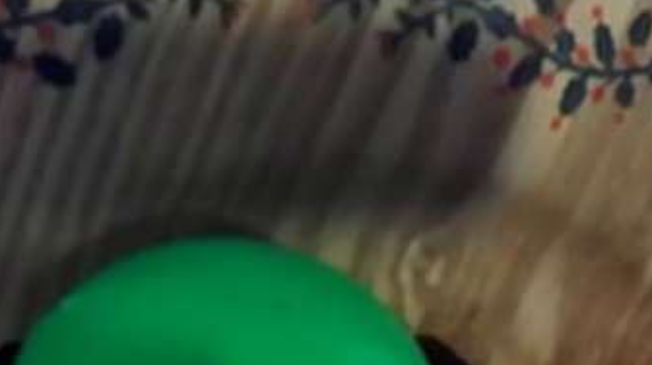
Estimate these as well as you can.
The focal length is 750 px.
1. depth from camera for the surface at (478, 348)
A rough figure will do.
16 cm
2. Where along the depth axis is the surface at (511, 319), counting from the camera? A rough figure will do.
16 cm
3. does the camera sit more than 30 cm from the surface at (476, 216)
No
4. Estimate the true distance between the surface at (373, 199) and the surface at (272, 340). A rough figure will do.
6 cm
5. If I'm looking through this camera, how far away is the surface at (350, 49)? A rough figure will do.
14 cm
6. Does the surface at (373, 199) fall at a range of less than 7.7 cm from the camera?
No
